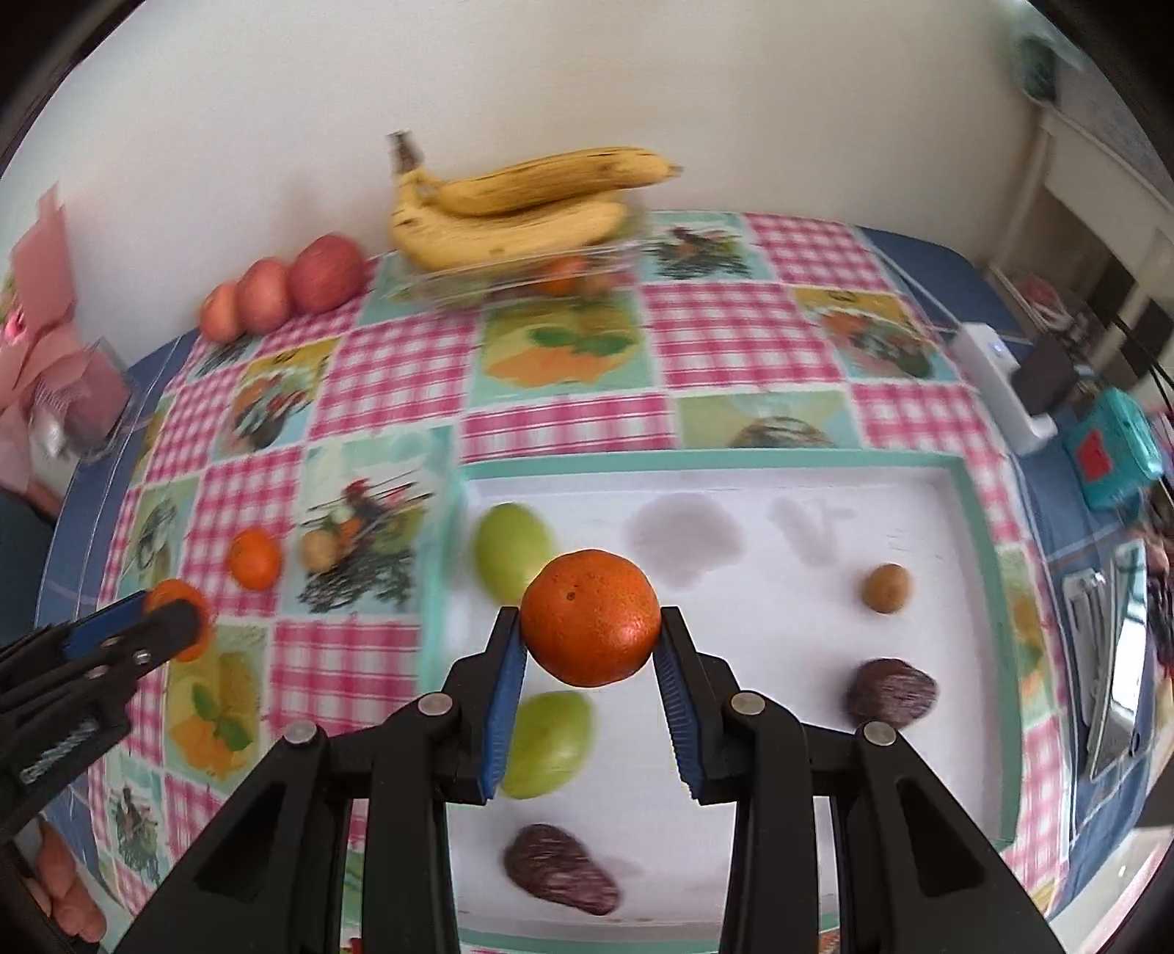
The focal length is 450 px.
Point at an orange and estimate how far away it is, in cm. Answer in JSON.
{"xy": [588, 610], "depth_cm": 10.0}
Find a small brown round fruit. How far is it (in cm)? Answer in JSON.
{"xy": [886, 591], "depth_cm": 17.6}
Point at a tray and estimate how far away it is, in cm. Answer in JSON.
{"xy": [789, 531], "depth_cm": 21.4}
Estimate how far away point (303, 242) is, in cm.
35.4
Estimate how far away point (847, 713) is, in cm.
17.0
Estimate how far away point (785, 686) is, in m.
0.181
